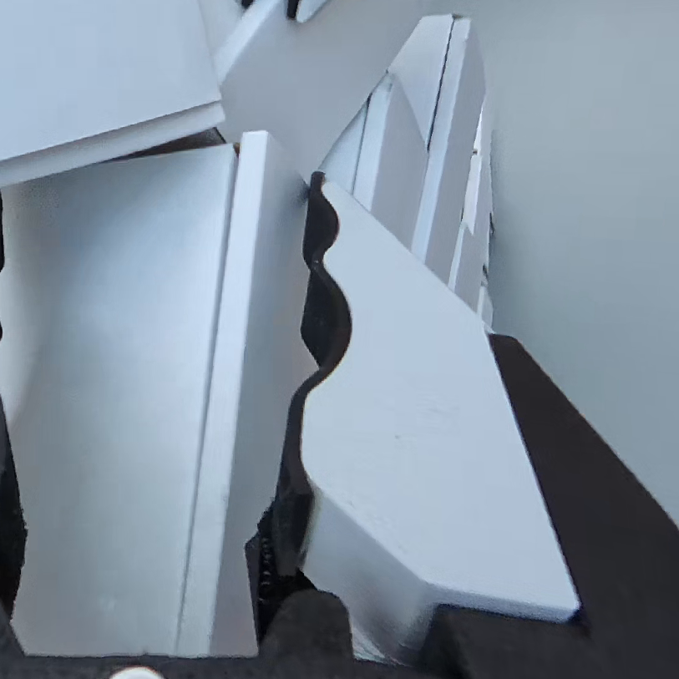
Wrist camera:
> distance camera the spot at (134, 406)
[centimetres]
Approximately 11.9 centimetres.
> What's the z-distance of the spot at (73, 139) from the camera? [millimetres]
Approximately 95 millimetres.
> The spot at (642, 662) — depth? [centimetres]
Approximately 7.0 centimetres.
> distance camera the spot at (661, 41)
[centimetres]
Approximately 50.2 centimetres.
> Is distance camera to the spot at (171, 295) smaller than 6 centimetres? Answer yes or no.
No.
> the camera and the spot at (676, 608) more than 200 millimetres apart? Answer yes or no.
No.
